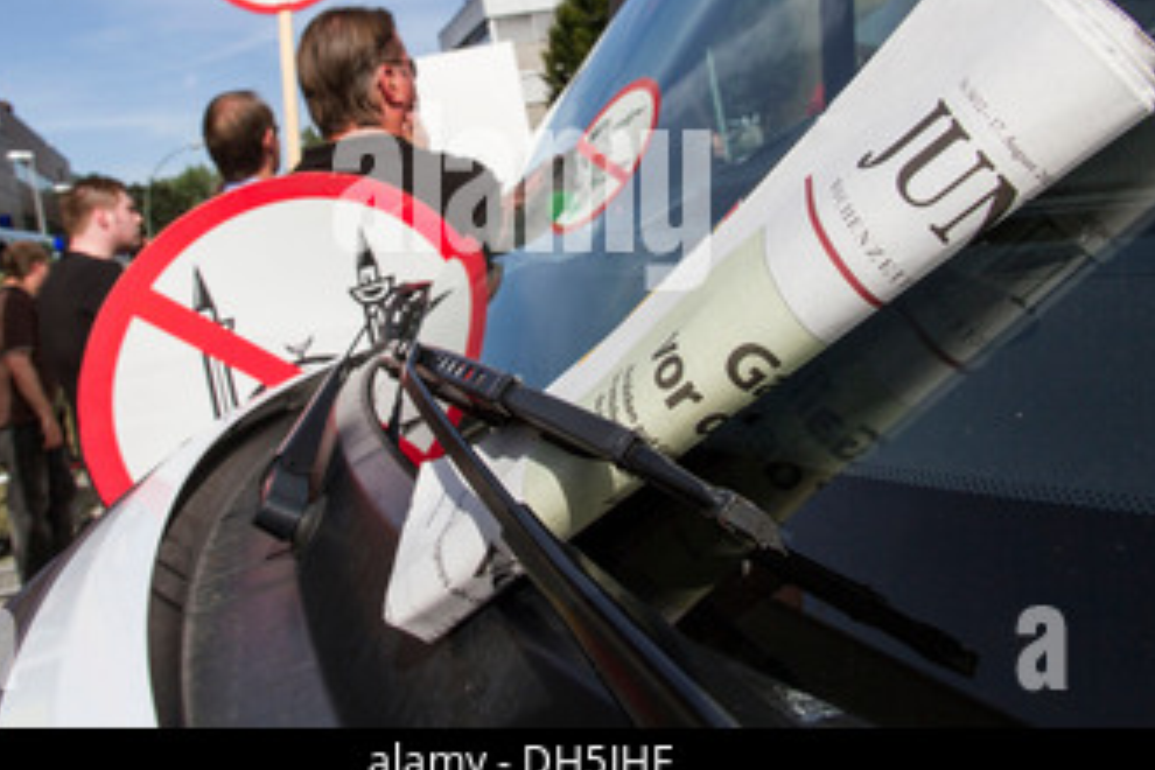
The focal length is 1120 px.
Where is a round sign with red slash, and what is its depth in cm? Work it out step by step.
Position in the image: (260, 309)
Edges: (78, 400), (442, 218)
Apparent span = sqrt((442 - 78)^2 + (400 - 218)^2) = 407 px
Physical span ≈ 63.7 cm
Depth = focal length * physical span / apparent span = 1120 * 63.7 / 407 = 175.3 cm
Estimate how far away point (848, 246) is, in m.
0.784
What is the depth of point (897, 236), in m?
0.770
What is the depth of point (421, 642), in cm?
89.3
